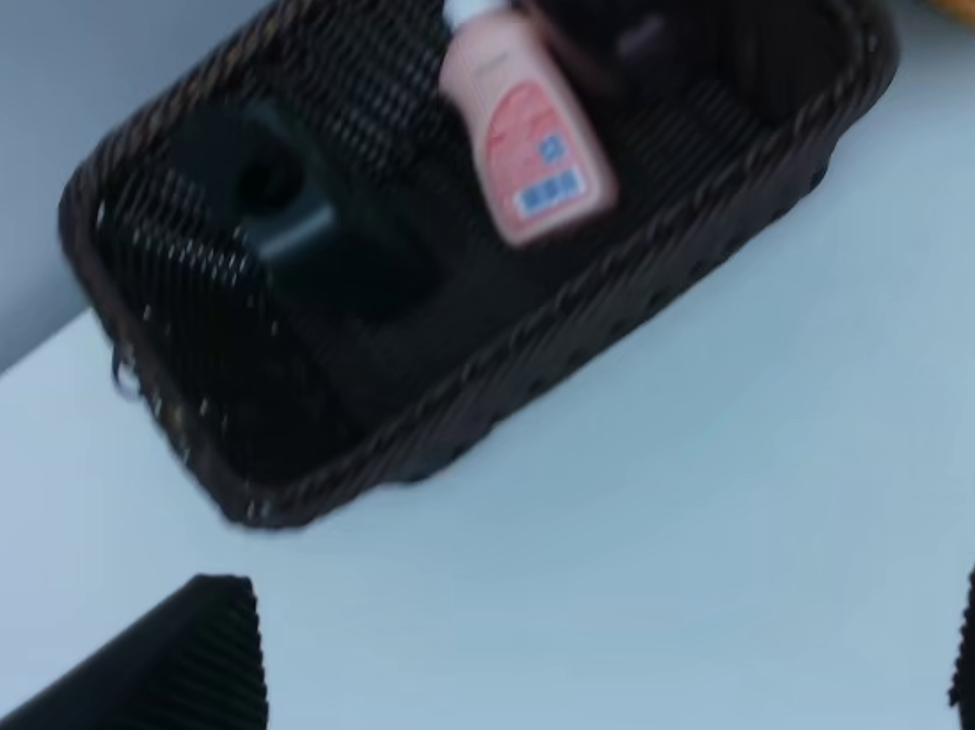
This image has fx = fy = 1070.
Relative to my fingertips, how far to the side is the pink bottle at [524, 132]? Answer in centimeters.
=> Something like 2.3 cm left.
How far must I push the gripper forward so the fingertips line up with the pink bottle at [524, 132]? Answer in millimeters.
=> Close to 334 mm.
